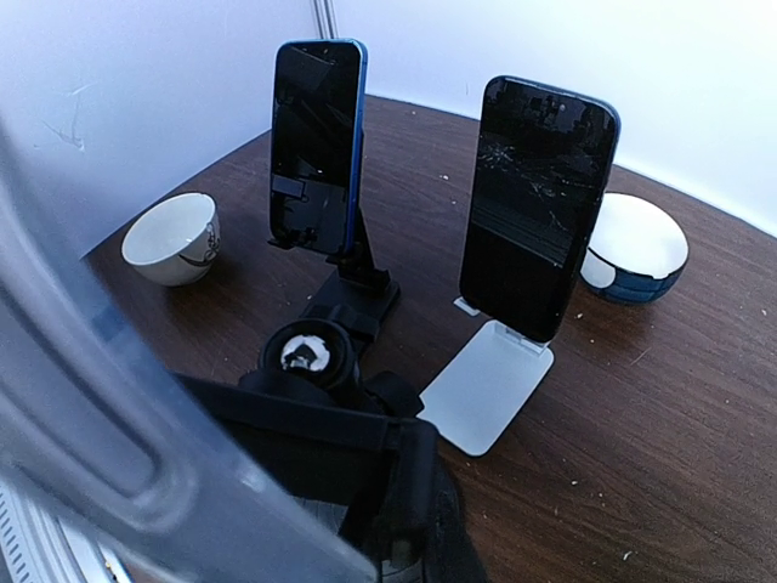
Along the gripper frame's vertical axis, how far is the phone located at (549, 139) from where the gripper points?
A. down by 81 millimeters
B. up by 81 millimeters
B. up by 81 millimeters
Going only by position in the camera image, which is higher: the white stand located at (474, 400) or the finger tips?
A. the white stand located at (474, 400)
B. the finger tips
A. the white stand located at (474, 400)
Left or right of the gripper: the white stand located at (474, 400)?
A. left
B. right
B. right
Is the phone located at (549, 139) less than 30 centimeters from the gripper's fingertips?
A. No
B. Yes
B. Yes
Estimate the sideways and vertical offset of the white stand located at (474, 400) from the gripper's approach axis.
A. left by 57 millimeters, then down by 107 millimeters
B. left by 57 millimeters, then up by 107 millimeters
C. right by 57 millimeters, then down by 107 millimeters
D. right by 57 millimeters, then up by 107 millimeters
C. right by 57 millimeters, then down by 107 millimeters
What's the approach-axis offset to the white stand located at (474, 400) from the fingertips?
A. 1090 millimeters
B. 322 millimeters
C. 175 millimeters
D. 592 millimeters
C. 175 millimeters
